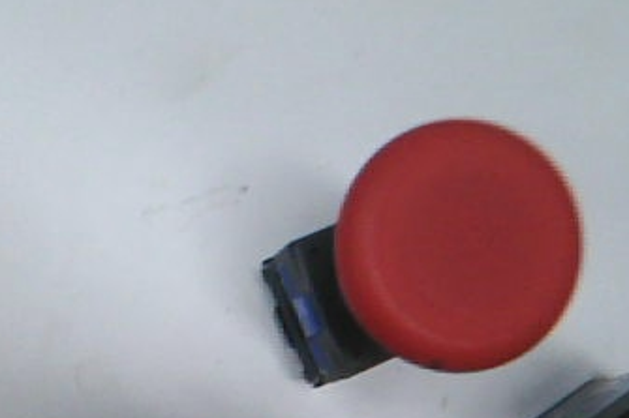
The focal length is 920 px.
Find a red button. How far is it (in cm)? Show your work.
Location: (460, 218)
Edge pixels: (458, 120), (458, 370)
Size in pixels = 370 - 120 = 250 px
True size ≈ 3.6 cm
Depth = focal length · true size / size in pixels = 920 · 3.6 / 250 = 13.2 cm
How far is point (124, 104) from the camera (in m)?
0.203
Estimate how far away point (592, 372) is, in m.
0.217
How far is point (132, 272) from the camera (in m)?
0.201
